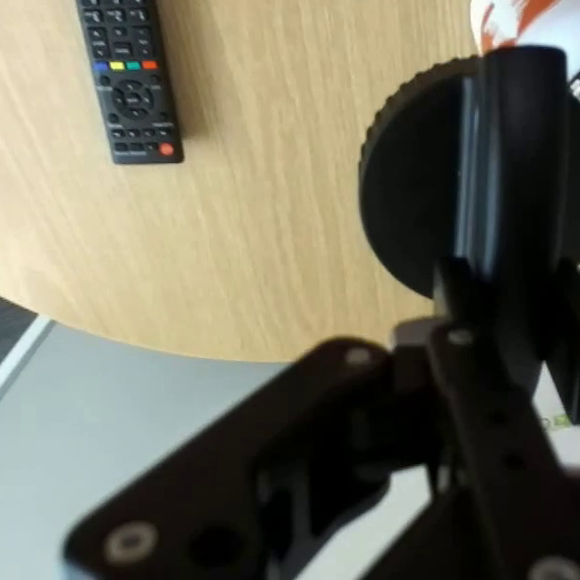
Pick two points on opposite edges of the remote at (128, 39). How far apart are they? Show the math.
Physical size ≈ 4.8 cm
Edge pixels: (86, 49), (159, 33)
Size in the image = √((159 - 86)² + (49 - 33)²) = 75 px
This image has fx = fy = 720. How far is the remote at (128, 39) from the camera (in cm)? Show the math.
Depth = focal length · physical size / size in the image = 720 · 4.8 / 75 = 46.1 cm
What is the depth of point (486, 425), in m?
0.10
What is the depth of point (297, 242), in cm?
53.9
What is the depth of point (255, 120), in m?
0.50
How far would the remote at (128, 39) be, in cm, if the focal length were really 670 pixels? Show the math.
Depth = focal length · physical size / size in the image = 670 · 4.8 / 75 = 42.9 cm
